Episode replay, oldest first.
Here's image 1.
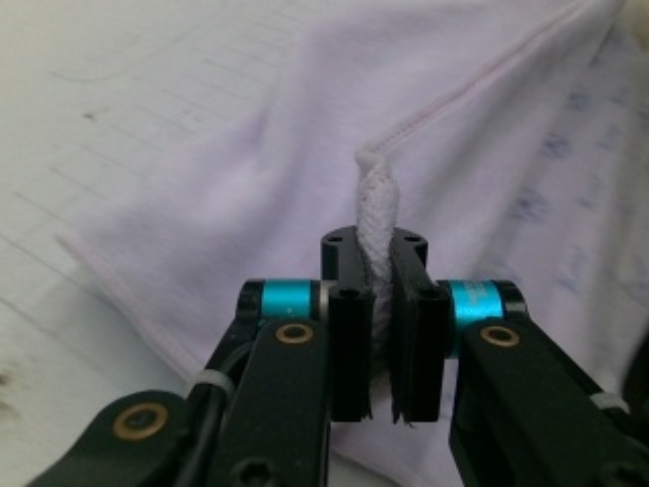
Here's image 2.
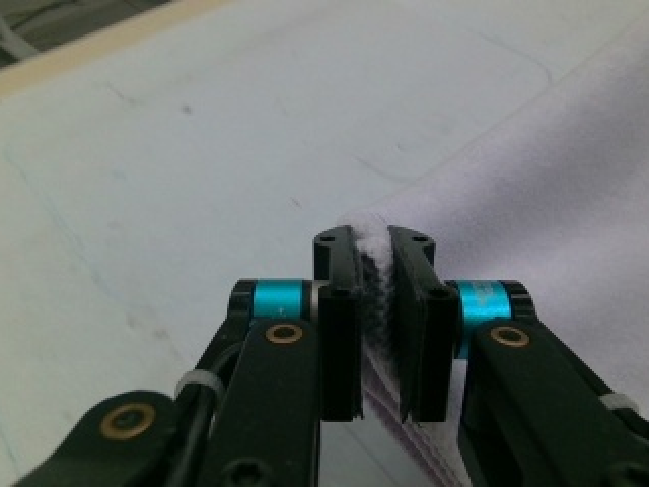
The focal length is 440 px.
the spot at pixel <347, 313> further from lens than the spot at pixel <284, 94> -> No
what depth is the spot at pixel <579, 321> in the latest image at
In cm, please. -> 16.5 centimetres
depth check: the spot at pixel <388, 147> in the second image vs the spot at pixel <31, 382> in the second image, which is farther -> The spot at pixel <388, 147> in the second image
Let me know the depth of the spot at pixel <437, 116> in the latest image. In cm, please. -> 24.3 centimetres
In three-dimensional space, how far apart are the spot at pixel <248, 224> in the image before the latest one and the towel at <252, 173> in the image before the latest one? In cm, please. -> 3.1 centimetres
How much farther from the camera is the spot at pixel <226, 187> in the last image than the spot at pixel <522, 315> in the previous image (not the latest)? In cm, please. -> 13.8 centimetres
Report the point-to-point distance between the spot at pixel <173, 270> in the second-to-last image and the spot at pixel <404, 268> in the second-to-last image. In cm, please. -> 11.0 centimetres
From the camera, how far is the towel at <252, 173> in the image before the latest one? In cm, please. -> 20.5 centimetres
